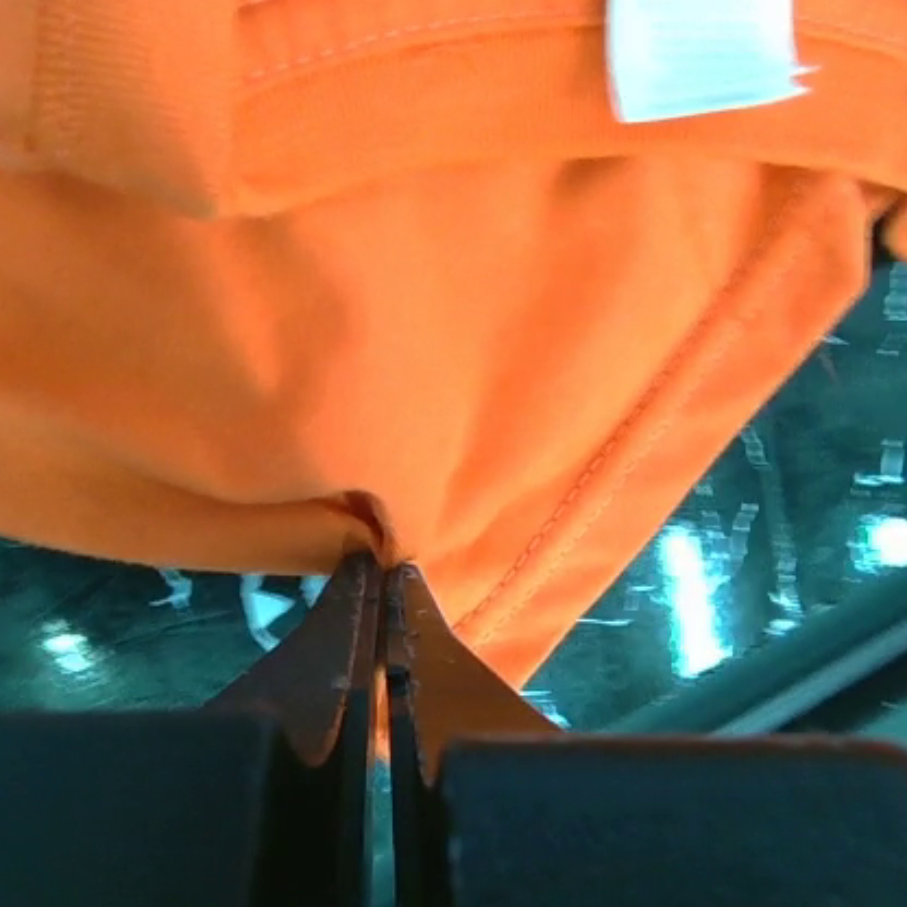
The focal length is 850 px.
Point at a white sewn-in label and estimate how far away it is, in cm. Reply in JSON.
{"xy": [698, 35], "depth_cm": 11.8}
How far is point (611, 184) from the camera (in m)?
0.14
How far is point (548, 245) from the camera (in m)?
0.14
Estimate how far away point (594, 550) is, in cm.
15.9
